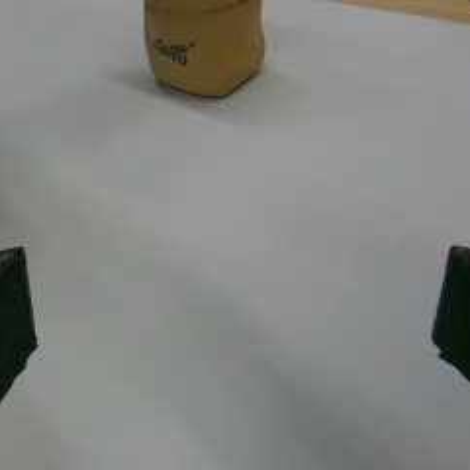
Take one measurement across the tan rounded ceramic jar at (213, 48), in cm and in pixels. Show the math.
True size ≈ 7.8 cm
Edge pixels: (147, 48), (263, 48)
Size in pixels = 263 - 147 = 116 px
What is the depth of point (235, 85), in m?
0.29
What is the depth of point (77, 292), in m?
0.19
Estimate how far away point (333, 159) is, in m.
0.23
